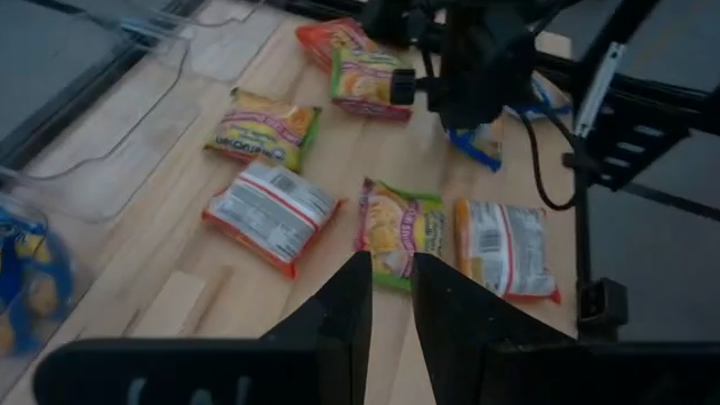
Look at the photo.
Checking: how far is the spot at pixel x=121, y=130 from my camera right now, in centimeters?
approximately 52.4 cm

From the spot at pixel x=508, y=251, how far is the spot at pixel x=433, y=66, in centimeters?
approximately 39.7 cm

What's the distance to the spot at pixel x=206, y=125 from the camera position, in centimeters?
approximately 54.7 cm

How far is it from the spot at pixel x=197, y=303 over to the spot at pixel x=121, y=130, in centimeters?
approximately 29.1 cm

